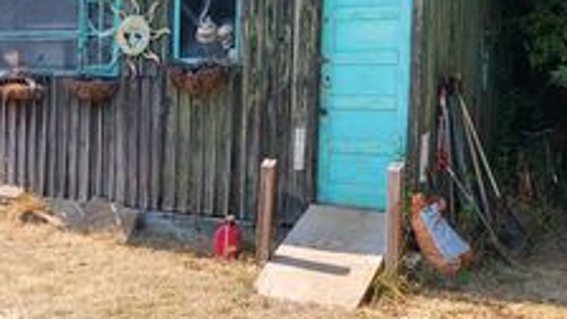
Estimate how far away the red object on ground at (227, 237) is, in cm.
543.0
